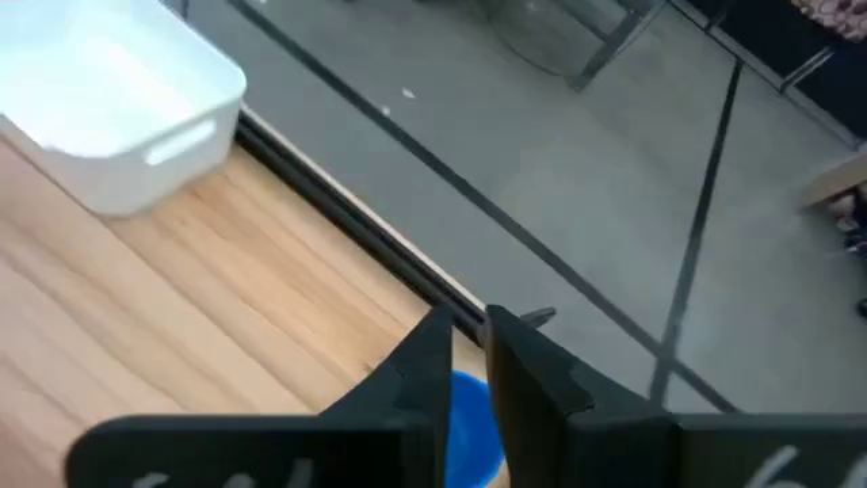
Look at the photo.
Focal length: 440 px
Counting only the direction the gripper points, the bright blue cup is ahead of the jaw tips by 15 cm.
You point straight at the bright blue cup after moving 2 cm right and 19 cm down.
